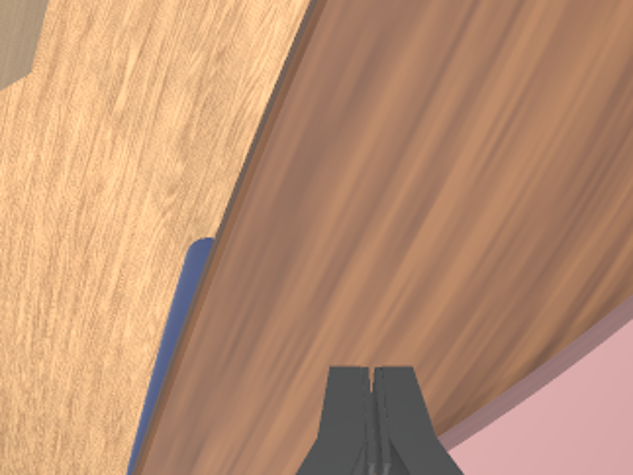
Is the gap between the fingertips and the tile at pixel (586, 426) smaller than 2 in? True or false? false
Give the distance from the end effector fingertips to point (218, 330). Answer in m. 0.079 m
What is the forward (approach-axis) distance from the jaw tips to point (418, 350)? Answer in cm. 6.1 cm
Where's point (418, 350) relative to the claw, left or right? right
